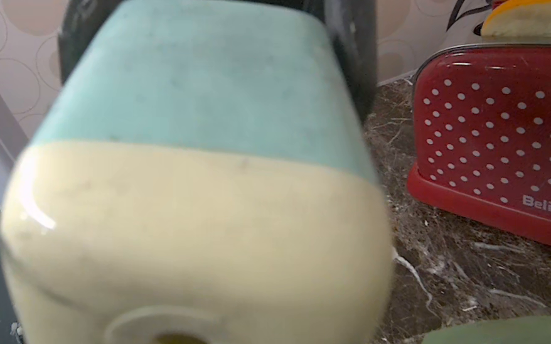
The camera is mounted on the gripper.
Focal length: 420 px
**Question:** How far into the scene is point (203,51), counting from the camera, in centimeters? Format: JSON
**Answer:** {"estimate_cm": 7.1}

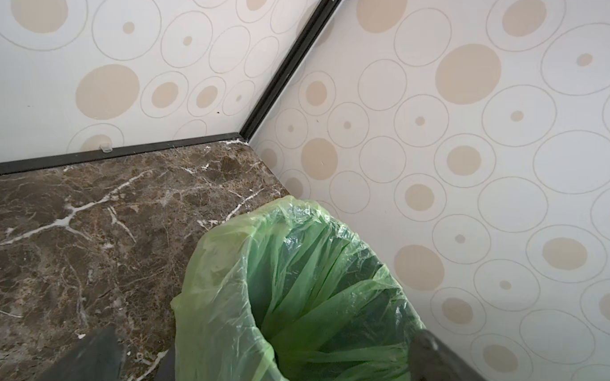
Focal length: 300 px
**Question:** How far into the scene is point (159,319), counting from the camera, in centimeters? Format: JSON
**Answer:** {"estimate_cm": 38.3}

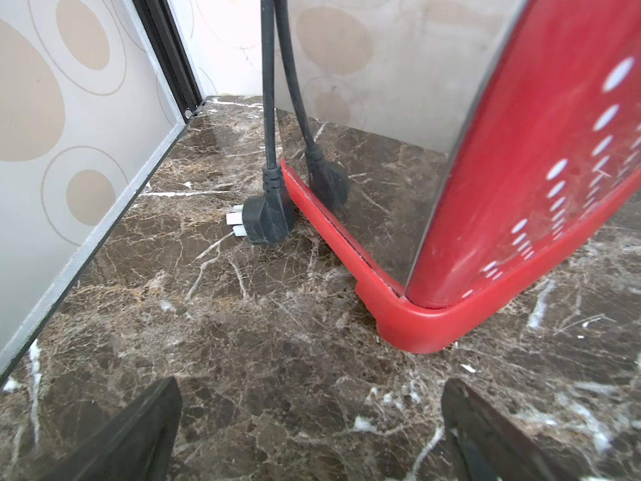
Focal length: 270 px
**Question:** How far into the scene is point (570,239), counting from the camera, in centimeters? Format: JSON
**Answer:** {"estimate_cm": 17.1}

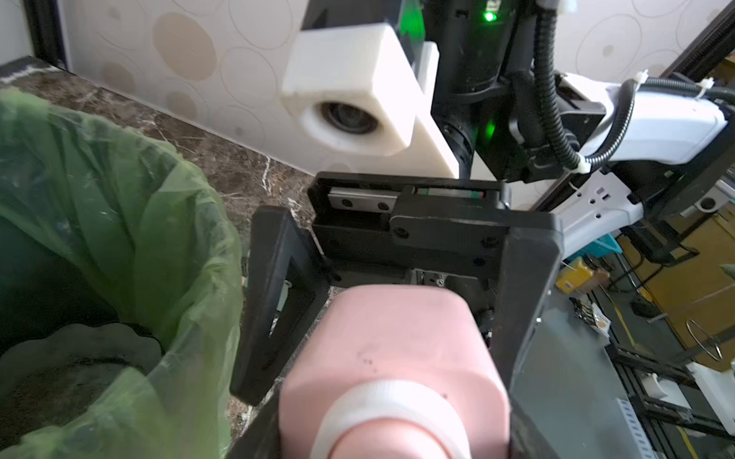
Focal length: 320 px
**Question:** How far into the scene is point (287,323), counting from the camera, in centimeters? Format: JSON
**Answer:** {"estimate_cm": 17.0}

